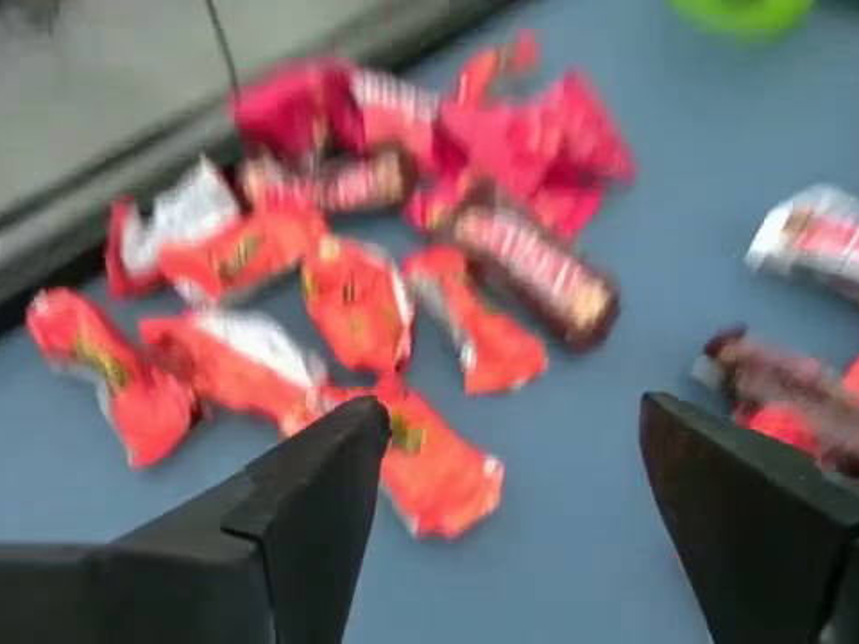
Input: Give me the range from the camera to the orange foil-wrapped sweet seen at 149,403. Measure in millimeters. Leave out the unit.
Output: 205
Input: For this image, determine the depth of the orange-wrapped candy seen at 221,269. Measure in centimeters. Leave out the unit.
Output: 23.7
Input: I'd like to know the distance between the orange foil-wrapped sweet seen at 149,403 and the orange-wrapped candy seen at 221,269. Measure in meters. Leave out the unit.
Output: 0.061
